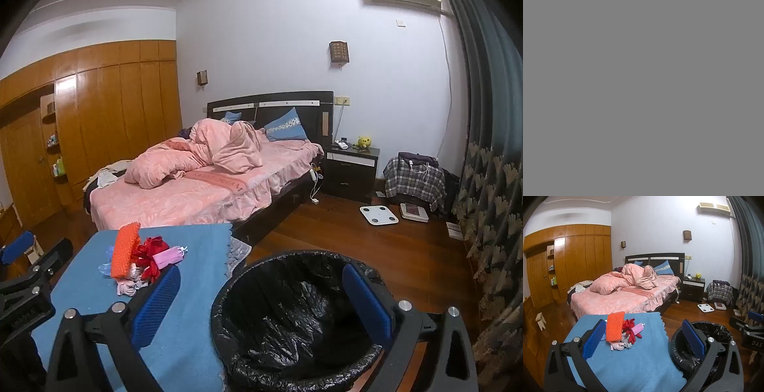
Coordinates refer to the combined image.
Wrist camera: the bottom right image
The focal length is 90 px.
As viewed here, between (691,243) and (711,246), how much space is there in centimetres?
49.6

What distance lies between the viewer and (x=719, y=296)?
1.460 metres

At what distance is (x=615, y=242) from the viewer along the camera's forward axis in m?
3.082

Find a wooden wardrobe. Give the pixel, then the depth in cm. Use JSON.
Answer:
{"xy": [575, 256], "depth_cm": 218.8}

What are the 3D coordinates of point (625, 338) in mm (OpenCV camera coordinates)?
(-83, 194, 381)

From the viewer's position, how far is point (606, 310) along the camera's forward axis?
765mm

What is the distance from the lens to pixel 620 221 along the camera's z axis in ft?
8.537

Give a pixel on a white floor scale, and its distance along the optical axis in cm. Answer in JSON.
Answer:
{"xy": [705, 307], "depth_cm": 150.3}

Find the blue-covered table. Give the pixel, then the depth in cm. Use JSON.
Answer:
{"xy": [628, 369], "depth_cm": 26.1}

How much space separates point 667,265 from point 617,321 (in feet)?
6.450

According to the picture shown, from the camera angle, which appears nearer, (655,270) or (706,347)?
(706,347)

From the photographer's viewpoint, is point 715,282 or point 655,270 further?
point 655,270

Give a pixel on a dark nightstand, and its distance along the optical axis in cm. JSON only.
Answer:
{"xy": [694, 288], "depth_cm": 168.4}

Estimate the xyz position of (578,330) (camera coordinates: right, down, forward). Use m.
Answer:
(-0.420, 0.222, 0.448)

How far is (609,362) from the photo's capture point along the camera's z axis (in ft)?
0.930

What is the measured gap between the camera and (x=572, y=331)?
1.388 ft

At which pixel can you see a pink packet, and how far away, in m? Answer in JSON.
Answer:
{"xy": [638, 329], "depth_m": 0.444}

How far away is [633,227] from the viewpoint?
243.1 centimetres

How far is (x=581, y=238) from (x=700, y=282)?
3653 mm

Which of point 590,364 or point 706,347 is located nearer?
point 706,347

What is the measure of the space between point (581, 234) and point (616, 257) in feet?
5.693

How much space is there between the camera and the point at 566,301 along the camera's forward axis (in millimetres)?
2161

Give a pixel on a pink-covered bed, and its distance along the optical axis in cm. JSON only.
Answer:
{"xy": [621, 298], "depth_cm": 101.4}
